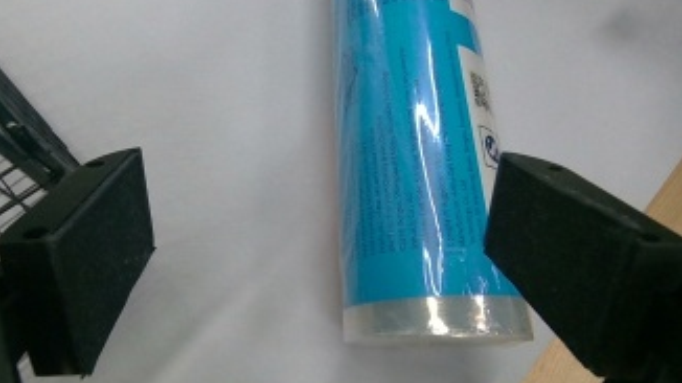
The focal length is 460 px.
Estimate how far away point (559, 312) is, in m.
0.083
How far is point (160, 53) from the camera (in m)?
0.220
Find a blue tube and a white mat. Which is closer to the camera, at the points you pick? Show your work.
Blue tube: pixel (415, 126), depth ≈ 15.3 cm
White mat: pixel (245, 95), depth ≈ 21.4 cm
Comparison: 15.3 < 21.4
Closer: blue tube
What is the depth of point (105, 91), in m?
0.211
